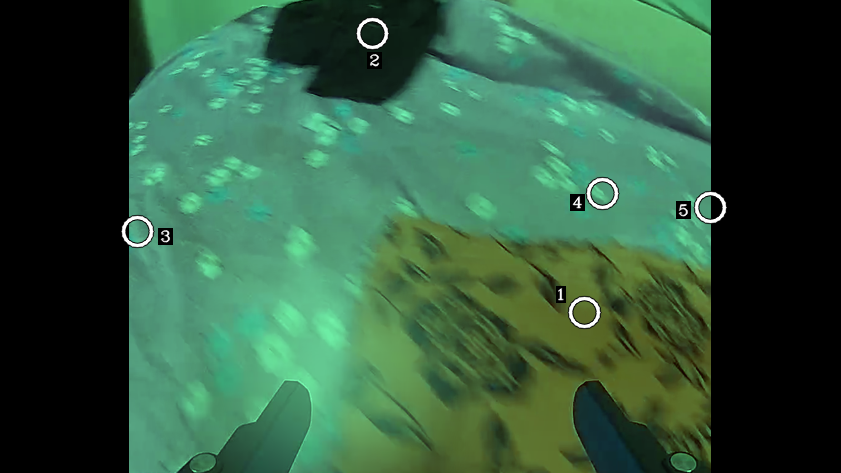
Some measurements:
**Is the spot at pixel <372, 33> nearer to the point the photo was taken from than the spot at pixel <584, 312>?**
no

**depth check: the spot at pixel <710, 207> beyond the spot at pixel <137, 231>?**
yes

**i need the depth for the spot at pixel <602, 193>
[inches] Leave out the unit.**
14.2

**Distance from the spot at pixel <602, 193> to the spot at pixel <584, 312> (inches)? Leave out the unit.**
7.1

